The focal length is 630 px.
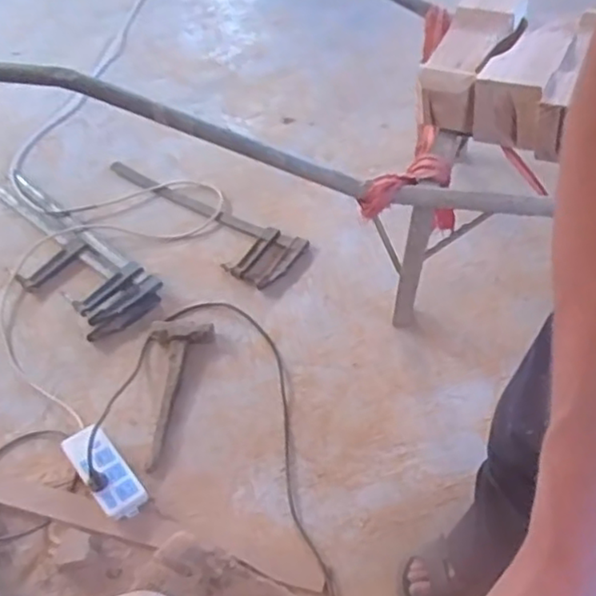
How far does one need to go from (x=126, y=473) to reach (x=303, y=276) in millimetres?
575

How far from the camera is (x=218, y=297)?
4.851 ft

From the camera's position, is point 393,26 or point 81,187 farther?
point 393,26

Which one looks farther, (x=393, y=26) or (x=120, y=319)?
(x=393, y=26)

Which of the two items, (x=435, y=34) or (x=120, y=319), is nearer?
(x=435, y=34)

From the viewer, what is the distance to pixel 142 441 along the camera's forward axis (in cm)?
126.3

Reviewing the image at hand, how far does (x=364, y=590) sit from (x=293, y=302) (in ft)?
2.108

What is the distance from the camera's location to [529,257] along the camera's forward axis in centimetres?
148.4

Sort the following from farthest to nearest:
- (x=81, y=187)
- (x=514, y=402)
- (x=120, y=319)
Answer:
(x=81, y=187)
(x=120, y=319)
(x=514, y=402)

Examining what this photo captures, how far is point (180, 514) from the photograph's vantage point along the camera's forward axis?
1.175 m

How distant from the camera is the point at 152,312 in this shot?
145.7 cm

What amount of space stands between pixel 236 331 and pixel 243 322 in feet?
0.090

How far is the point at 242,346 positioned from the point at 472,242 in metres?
0.613

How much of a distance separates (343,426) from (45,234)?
33.65 inches

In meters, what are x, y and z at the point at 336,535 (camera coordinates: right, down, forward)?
(0.071, 0.435, 1.121)

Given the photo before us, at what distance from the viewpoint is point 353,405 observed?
1.299 metres

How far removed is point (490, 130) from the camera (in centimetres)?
109.9

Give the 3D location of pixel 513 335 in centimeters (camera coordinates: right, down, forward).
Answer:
(48.5, 8.6, 137.3)

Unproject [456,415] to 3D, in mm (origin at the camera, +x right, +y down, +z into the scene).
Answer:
(327, 244, 1258)

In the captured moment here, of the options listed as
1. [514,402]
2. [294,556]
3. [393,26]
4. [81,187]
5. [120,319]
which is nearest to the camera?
[514,402]

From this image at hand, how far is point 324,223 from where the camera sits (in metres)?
1.565

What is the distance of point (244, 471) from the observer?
1.225 meters

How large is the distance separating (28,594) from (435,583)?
2.248 ft
